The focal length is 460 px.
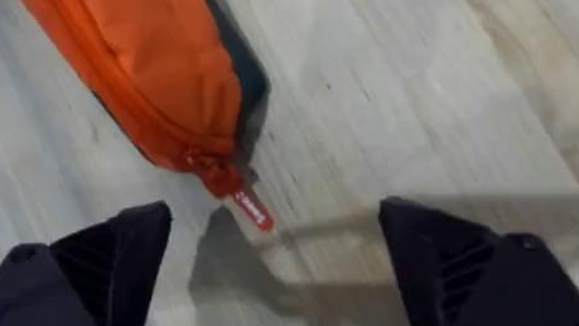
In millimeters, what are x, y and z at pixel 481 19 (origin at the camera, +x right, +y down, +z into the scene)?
(90, -67, 223)

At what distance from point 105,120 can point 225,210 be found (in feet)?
0.308

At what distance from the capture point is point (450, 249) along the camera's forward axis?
14.9 cm

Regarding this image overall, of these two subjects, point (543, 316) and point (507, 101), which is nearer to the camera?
point (543, 316)

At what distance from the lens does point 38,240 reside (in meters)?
0.287

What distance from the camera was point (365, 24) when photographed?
23.7 centimetres

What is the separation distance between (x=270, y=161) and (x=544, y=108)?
5.21 inches

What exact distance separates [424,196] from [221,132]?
10.3cm

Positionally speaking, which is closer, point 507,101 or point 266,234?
point 507,101

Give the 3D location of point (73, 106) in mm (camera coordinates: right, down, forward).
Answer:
(-133, -35, 282)

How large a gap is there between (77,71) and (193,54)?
48 mm

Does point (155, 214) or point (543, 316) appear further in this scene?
point (155, 214)

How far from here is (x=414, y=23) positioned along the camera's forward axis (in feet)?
0.758

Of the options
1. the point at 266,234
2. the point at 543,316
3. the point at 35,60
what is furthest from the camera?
the point at 35,60

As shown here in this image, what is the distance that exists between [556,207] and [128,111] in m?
0.193

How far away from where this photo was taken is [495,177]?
21.9cm

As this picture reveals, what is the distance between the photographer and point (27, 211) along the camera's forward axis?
29.0 centimetres

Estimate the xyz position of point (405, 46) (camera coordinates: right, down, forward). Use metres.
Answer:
(0.057, -0.057, 0.232)

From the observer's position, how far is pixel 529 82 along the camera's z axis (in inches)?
8.55

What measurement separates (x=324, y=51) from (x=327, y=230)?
0.093 meters

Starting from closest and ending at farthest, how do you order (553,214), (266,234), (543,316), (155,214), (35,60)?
(543,316)
(155,214)
(553,214)
(266,234)
(35,60)

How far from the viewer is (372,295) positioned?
232mm

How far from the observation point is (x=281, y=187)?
24.6 centimetres
